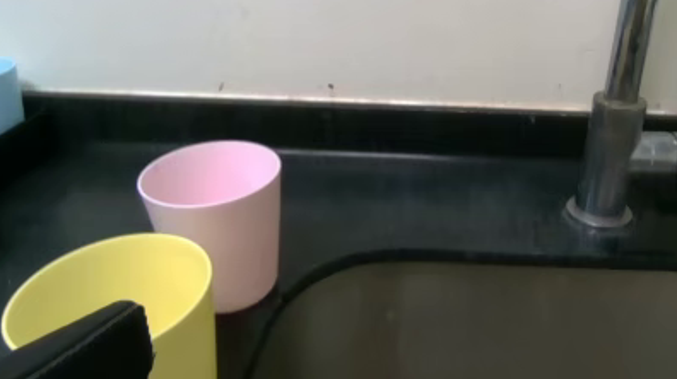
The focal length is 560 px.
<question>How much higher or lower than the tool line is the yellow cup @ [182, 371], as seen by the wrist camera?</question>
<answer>Should be 109 millimetres down.</answer>
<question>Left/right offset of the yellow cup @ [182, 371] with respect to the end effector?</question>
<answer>It's 98 millimetres left.</answer>
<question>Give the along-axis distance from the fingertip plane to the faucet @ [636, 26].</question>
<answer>Roughly 294 millimetres.</answer>
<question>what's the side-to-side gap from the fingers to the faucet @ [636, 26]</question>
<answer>Something like 136 millimetres right.</answer>
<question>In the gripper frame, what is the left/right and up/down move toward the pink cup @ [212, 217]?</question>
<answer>It's 111 millimetres left and 92 millimetres down in the gripper's frame.</answer>
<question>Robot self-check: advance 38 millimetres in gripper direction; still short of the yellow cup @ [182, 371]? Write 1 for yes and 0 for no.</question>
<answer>1</answer>
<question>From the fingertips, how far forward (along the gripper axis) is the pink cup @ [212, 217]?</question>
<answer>167 millimetres or so.</answer>
